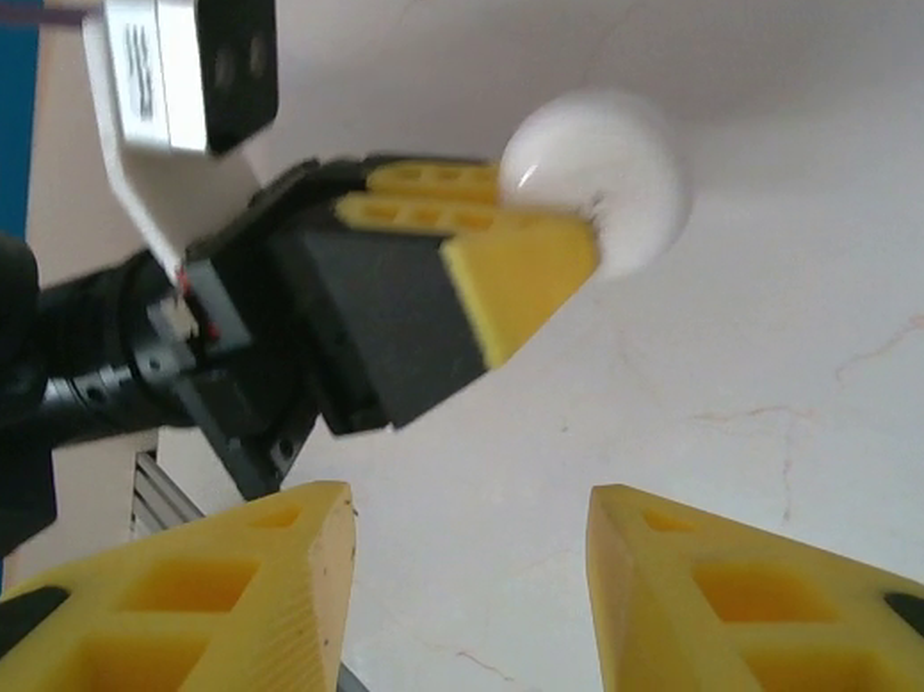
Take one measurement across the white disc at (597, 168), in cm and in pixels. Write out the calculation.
Actual size ≈ 4.7 cm
Endpoints: (530, 116), (681, 232)
Apparent size = sqrt((681 - 530)^2 + (232 - 116)^2) = 190 px
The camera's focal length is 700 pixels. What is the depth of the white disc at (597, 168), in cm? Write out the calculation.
Depth = focal length * actual size / apparent size = 700 * 4.7 / 190 = 17.3 cm
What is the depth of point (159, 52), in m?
0.153
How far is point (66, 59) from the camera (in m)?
0.720
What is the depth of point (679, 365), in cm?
26.3
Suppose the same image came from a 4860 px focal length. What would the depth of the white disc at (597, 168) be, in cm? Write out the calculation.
Depth = focal length * actual size / apparent size = 4860 * 4.7 / 190 = 120.2 cm
